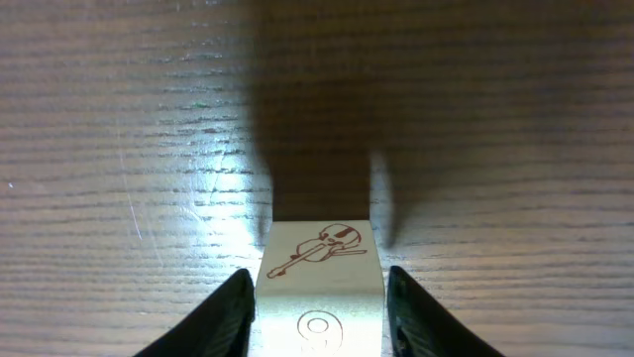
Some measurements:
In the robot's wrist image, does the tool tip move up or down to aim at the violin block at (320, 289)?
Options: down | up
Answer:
up
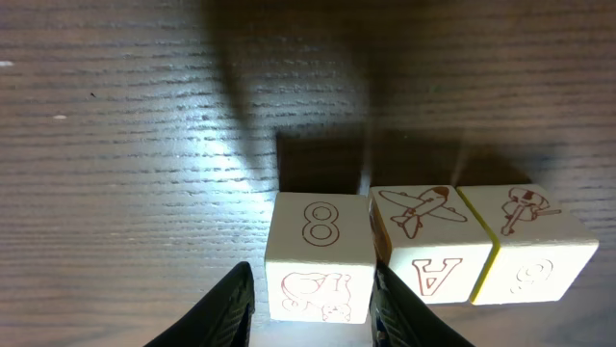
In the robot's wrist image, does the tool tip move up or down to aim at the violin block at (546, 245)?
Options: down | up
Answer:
up
